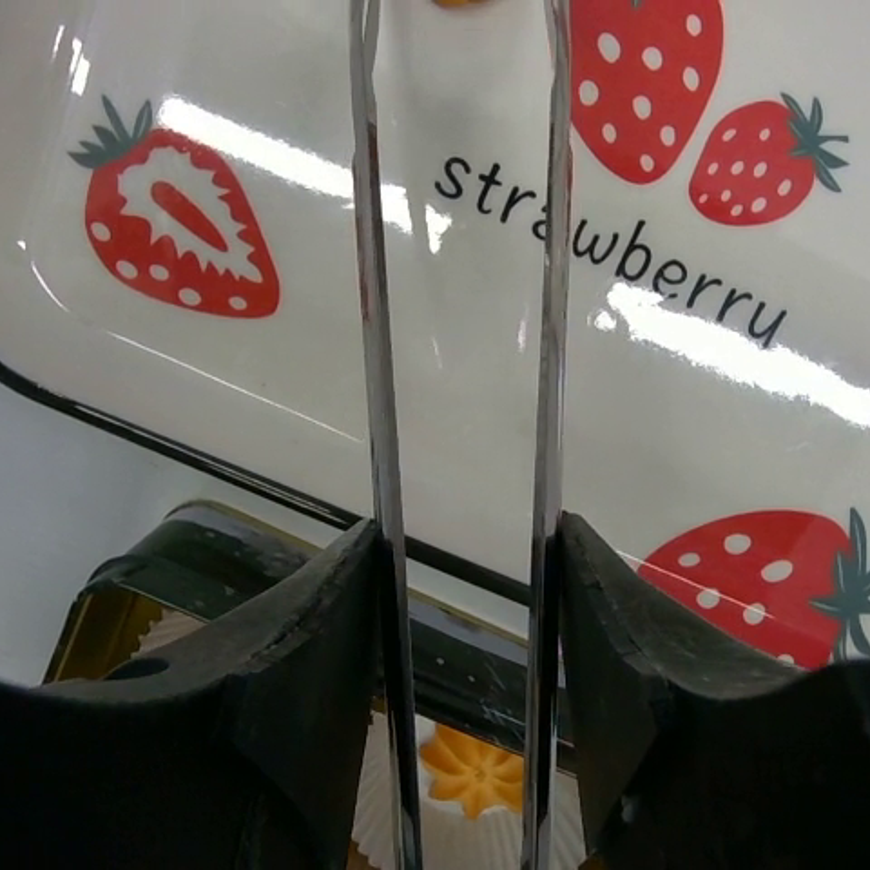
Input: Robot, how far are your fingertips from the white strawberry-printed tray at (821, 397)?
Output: Close to 12.5 cm.
